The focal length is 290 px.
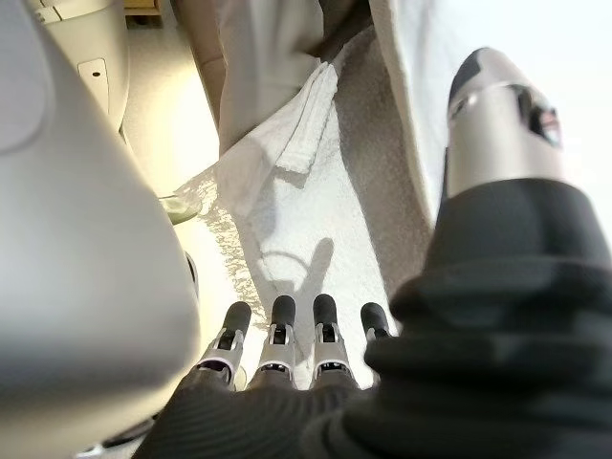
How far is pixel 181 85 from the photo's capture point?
716 millimetres

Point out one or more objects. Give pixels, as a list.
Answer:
- hanging grey knit throw [336, 210]

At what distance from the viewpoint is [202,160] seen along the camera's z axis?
0.662m

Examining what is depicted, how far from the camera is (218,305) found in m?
0.560
